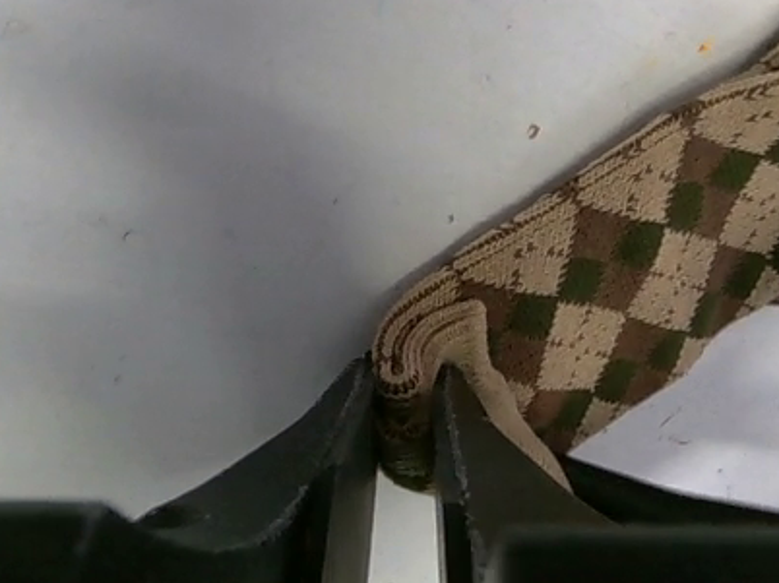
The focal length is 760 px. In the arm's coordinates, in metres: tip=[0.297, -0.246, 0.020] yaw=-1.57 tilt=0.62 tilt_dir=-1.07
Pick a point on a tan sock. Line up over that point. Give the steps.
Tan sock: at (764, 194)
Going straight down, the gripper lands at: (405, 376)
Error right in the picture ≈ 0.096 m
Error up in the picture ≈ 0.017 m
Picture right, in the arm's axes = (cos(yaw), sin(yaw)) = (cos(-1.57), sin(-1.57)) = (0.001, -1.000)
Picture up, in the arm's axes = (-sin(yaw), cos(yaw)) = (1.000, 0.001)
Move = error right × picture right + error up × picture up = 0.096 × (0.001, -1.000) + 0.017 × (1.000, 0.001) = (0.017, -0.096) m
Target = tip + move = (0.297, -0.246) + (0.017, -0.096) = (0.314, -0.342) m
Length of the move = √(0.017² + (-0.096)²) = 0.097 m
Already lined up (within 0.02 m)? 0.097 ≥ 0.02, so no
